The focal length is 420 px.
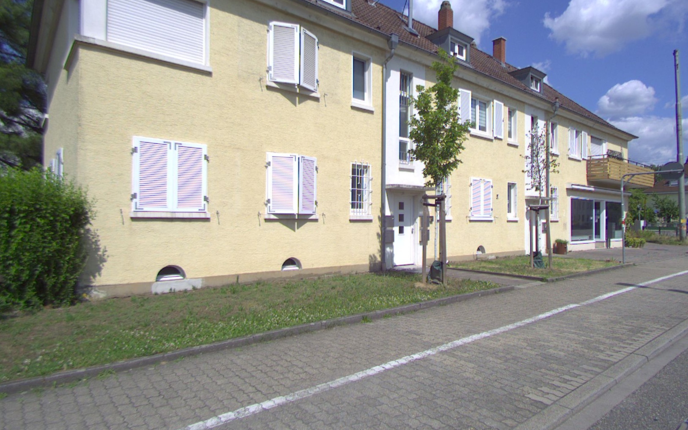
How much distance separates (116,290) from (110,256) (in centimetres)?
61

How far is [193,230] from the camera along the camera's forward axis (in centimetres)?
854

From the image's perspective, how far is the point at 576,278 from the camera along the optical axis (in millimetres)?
10291

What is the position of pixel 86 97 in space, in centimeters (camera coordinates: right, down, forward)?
(-444, -195, 743)

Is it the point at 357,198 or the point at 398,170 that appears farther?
the point at 398,170

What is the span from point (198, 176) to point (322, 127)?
3.35m

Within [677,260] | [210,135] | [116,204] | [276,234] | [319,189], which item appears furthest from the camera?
[677,260]

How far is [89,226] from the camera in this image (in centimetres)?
742

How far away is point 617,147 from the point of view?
22866 millimetres

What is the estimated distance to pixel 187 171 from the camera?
8.50 m

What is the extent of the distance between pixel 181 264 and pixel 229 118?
10.1ft

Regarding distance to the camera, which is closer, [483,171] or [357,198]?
[357,198]

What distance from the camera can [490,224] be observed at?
15168mm

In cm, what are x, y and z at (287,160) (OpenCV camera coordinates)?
(-129, -120, 968)

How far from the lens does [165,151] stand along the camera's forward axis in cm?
821

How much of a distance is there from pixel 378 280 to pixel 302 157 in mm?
3258

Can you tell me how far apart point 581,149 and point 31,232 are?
2160cm

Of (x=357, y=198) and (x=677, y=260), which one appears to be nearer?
(x=357, y=198)

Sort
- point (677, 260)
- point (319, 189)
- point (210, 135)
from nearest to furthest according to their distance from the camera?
1. point (210, 135)
2. point (319, 189)
3. point (677, 260)

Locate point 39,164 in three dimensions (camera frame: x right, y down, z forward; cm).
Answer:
(-472, -76, 671)

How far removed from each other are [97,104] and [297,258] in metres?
5.07

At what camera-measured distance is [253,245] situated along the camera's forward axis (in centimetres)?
938

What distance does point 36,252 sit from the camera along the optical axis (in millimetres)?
6331
